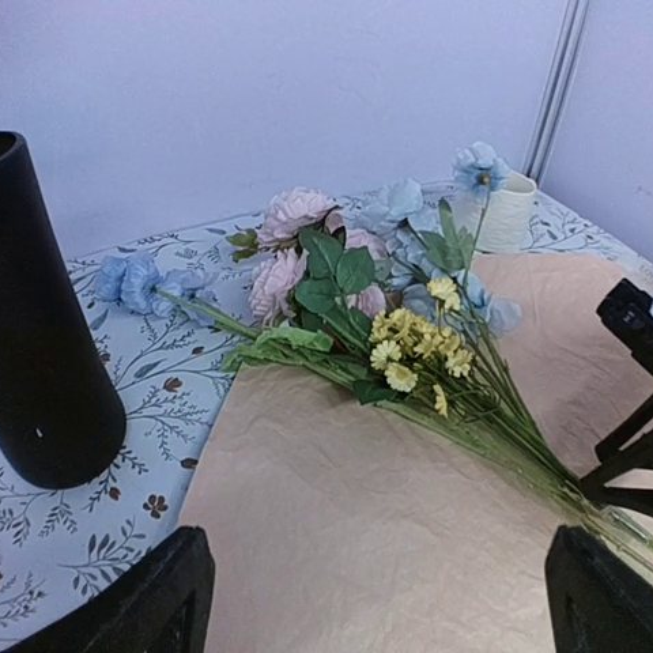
### During a left-to-right gripper sweep in the camera's view, is the pale blue bloom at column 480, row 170 reached after or before the gripper's present spot?
after

### Turn the picture a quarter turn clockwise: would the pale blue bloom be below or above the green leaf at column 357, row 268?
below

### Suppose I flip the picture like a mirror. Where does the green leaf land relative to the black vase: left or right?
left

### In the camera view, which side of the black vase, left or right, faces toward the gripper?
right

### If objects were handed over in order from the top of the image to the bottom, which of the pale blue bloom or the black vase would be handed over last?
the black vase

### Would the pale blue bloom need a longer hook than the black vase to pull it in to the camera?
yes

